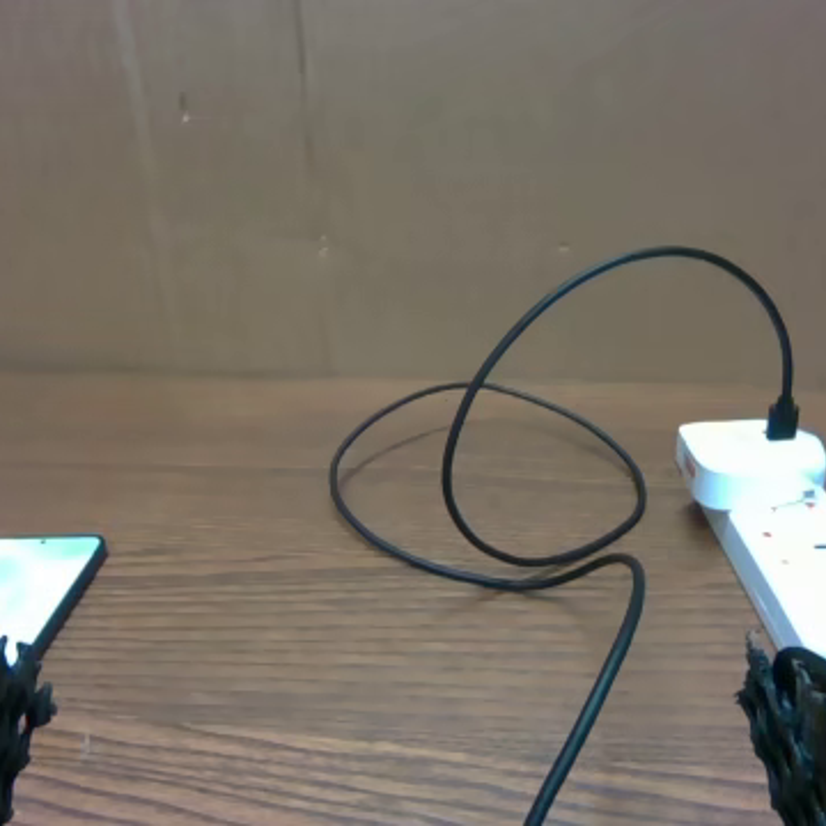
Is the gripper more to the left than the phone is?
Nope
